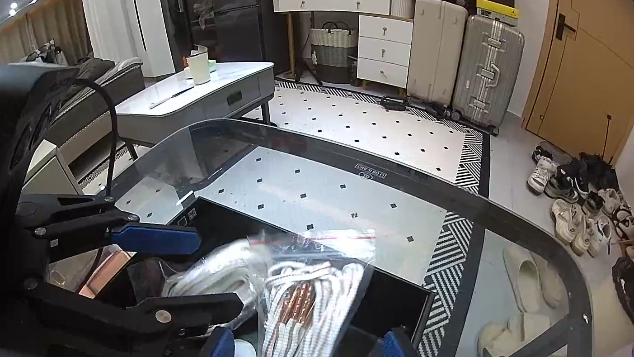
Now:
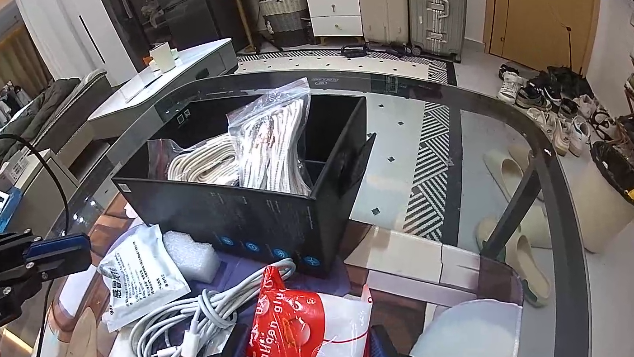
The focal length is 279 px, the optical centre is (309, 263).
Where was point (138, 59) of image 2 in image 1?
[178, 56]
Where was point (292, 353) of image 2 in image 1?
out of view
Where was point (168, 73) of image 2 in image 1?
[200, 86]
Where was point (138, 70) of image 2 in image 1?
[175, 69]
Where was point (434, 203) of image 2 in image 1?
[444, 298]
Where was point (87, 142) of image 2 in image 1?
[107, 132]
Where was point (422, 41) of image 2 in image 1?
[463, 106]
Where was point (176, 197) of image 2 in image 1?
out of view
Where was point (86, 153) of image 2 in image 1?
[103, 142]
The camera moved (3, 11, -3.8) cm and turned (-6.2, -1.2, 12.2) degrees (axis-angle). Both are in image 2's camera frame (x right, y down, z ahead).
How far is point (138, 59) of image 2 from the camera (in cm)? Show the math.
Match in image 1: (178, 56)
Lens distortion: too large to triangulate
Depth by eye ~ 185.5 cm
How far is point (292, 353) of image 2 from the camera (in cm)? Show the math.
Match in image 1: out of view, so can't triangulate
Depth by eye ~ 10.8 cm
